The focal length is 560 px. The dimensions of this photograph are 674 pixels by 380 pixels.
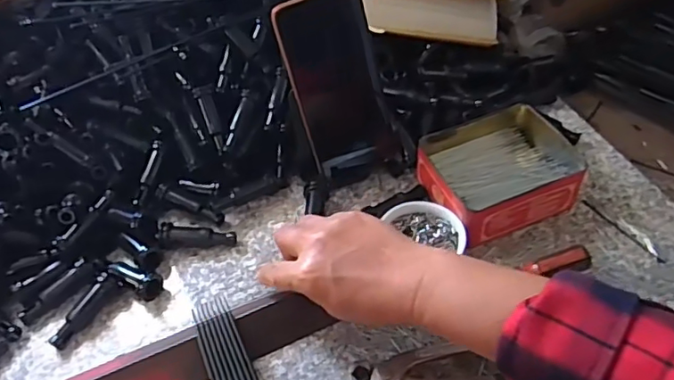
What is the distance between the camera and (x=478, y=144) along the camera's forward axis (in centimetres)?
57.1

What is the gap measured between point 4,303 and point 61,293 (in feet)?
0.15

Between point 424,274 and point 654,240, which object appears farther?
point 654,240

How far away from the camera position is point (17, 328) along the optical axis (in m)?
0.46

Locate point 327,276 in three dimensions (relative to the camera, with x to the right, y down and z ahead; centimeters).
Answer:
(-0.6, 5.8, 37.6)

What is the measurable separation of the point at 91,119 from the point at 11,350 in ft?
0.71

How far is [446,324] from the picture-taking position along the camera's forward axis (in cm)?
35.1

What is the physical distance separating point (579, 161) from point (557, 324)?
8.72 inches

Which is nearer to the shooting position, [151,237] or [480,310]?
[480,310]

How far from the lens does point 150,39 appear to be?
55.5cm

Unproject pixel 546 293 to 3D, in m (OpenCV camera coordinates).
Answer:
(0.119, 0.059, 0.317)

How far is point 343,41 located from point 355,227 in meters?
0.41

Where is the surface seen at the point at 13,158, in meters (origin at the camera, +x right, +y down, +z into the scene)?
(-0.278, -0.027, 0.483)

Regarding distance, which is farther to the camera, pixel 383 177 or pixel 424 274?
pixel 383 177

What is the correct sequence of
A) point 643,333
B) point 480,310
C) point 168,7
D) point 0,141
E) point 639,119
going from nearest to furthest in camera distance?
point 643,333 → point 480,310 → point 0,141 → point 168,7 → point 639,119

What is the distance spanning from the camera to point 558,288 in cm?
31.8

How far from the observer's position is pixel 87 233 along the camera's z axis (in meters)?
0.49

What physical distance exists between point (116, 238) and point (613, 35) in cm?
62.3

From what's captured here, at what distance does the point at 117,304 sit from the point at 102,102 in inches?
7.86

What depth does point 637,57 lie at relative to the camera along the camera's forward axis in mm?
668

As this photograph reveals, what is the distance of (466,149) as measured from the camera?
566 millimetres

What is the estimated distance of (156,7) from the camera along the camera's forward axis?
544mm

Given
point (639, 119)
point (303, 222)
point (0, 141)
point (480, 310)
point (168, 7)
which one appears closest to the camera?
point (480, 310)
